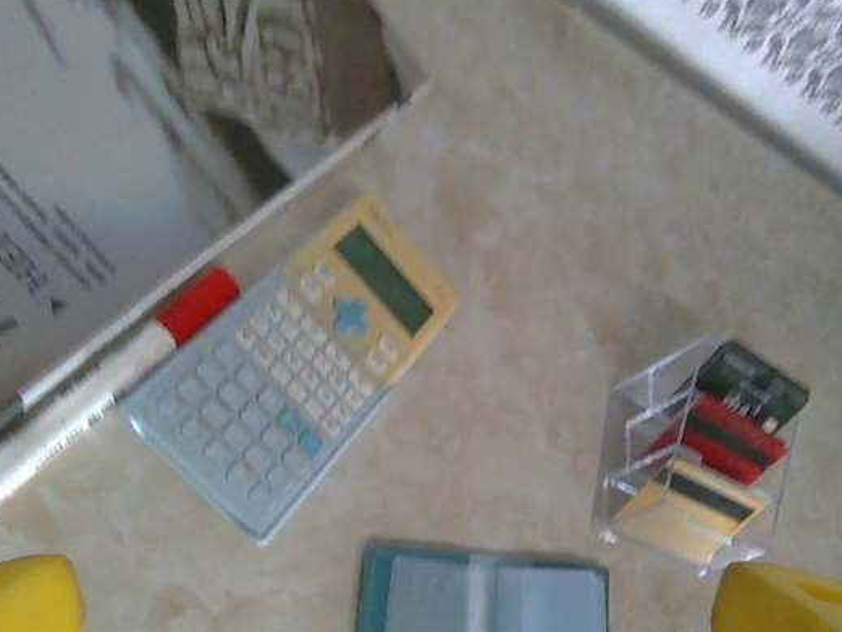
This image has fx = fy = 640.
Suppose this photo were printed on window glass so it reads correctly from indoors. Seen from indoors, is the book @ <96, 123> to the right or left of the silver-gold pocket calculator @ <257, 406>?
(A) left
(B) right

(A)

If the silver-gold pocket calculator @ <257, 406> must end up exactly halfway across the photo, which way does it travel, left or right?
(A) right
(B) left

(A)

